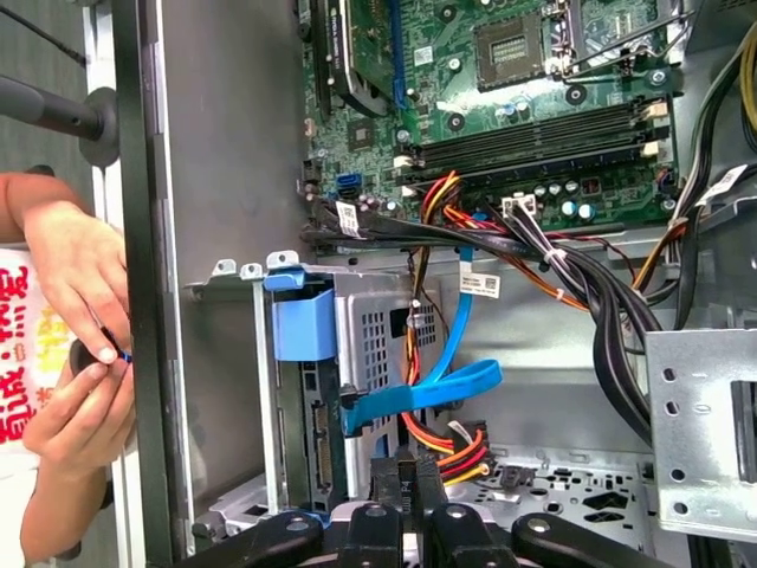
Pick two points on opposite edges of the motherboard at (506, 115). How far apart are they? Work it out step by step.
Real span ≈ 24.6 cm
Opposite edges: (305, 115), (671, 115)
Span in pixels = 671 - 305 = 366 px
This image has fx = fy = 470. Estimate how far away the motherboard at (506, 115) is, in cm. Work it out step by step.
Depth = focal length × real span / span in pixels = 470 × 24.6 / 366 = 31.6 cm
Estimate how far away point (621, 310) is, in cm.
20.7
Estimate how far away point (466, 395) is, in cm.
21.1
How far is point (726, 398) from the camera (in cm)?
13.3
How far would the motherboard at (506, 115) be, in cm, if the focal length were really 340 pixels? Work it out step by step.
Depth = focal length × real span / span in pixels = 340 × 24.6 / 366 = 22.9 cm
